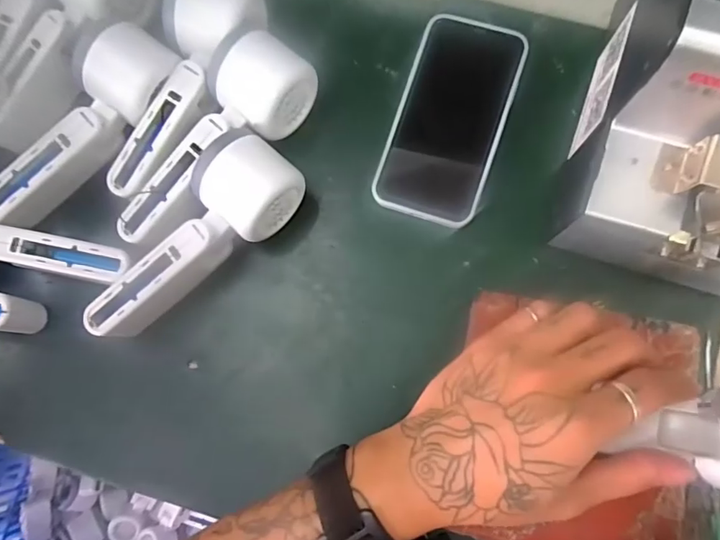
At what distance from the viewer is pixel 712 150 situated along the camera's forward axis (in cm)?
24.3

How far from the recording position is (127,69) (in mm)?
334

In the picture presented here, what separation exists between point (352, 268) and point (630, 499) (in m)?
0.220

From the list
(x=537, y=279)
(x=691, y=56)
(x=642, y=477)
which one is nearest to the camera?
(x=691, y=56)

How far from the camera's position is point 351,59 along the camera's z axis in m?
0.376

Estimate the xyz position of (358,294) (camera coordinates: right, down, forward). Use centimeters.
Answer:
(-0.1, 1.8, 34.6)

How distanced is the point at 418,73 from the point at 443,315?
0.563 feet

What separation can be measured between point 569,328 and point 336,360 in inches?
6.18

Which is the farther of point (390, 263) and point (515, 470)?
point (390, 263)

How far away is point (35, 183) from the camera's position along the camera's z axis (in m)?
0.336

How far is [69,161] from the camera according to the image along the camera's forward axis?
1.108 ft

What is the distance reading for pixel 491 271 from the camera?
13.49 inches

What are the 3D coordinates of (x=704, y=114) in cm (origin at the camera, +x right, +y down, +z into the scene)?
(18.0, -8.1, 26.2)

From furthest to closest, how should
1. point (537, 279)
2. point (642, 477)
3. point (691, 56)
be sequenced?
point (537, 279) → point (642, 477) → point (691, 56)

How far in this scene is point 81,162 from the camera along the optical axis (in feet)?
1.132

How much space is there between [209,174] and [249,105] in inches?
2.16

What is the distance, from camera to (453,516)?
243 millimetres

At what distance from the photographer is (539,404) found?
0.233 metres

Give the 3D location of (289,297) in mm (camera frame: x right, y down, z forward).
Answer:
(-49, 20, 350)

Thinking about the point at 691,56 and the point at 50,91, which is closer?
the point at 691,56

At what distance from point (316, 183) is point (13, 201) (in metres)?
0.200

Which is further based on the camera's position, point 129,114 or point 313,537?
point 129,114

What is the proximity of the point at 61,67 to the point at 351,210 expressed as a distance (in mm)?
227
